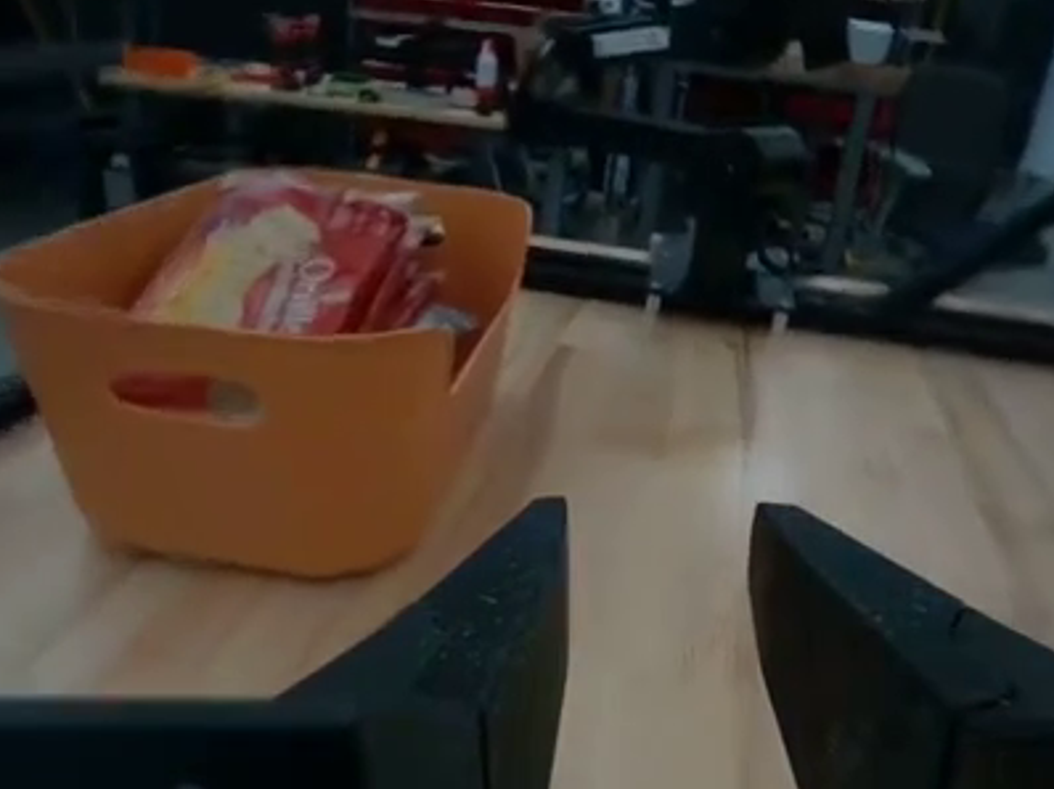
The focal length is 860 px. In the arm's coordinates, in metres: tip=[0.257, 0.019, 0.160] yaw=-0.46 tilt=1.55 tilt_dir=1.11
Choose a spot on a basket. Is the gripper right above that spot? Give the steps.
Basket: pixel (274, 371)
Going straight down, the gripper lands: below the picture
Gap right in the picture ≈ -0.118 m
Gap up in the picture ≈ 0.194 m
Picture right, in the arm's axes = (cos(yaw), sin(yaw)) = (cos(-0.46), sin(-0.46)) = (0.896, -0.444)
Picture up, in the arm's axes = (-sin(yaw), cos(yaw)) = (0.444, 0.896)
Move = gap right × picture right + gap up × picture up = -0.118 × (0.896, -0.444) + 0.194 × (0.444, 0.896) = (-0.020, 0.226) m
Target = tip + move = (0.257, 0.019) + (-0.020, 0.226) = (0.237, 0.245) m
Distance to move = √((-0.020)² + 0.226²) = 0.227 m
Lined up (within 0.02 m)? 0.227 ≥ 0.02, so no
